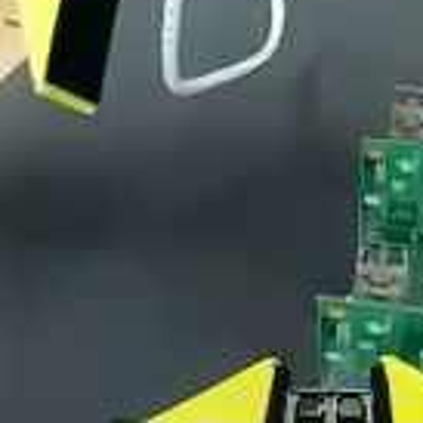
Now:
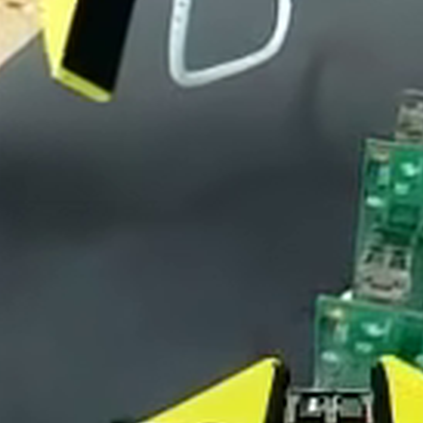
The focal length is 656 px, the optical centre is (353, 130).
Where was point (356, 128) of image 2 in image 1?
[352, 127]
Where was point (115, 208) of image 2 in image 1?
[117, 219]
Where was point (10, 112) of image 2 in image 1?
[9, 130]
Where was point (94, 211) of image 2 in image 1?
[96, 223]
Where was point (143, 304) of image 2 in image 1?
[148, 313]
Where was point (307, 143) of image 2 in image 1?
[306, 145]
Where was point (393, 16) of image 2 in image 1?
[386, 15]
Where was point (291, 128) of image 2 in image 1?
[289, 131]
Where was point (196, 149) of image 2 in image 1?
[194, 157]
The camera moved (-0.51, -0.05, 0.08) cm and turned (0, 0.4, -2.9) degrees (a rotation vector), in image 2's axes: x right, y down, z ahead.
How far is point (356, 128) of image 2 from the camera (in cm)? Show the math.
Same point in image 1: (352, 127)
Lens distortion: small
Without the rotation = (352, 127) rotated by (0, -0.4, 2.9) degrees = (348, 127)
Shift in x = 348 − 356 = -8 px, too small to triangulate
Estimated depth ≈ 49.6 cm
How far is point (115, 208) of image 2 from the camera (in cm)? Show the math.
Same point in image 1: (117, 219)
Lens distortion: too large to triangulate
Estimated depth ≈ 41.2 cm
